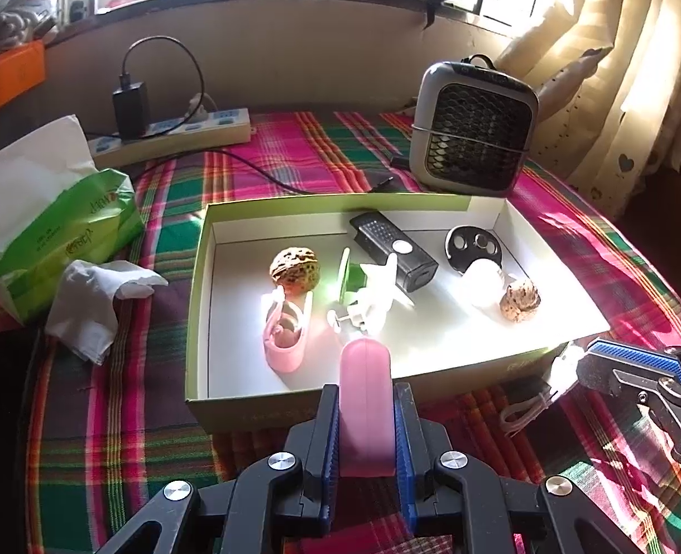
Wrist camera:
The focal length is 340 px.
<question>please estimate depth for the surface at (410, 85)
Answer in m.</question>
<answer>0.563</answer>
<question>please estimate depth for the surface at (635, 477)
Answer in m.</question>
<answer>0.126</answer>
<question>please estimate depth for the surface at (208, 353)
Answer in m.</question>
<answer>0.175</answer>
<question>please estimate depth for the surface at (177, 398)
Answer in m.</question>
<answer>0.157</answer>
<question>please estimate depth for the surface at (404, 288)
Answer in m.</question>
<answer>0.214</answer>
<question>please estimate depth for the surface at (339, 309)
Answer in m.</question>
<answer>0.207</answer>
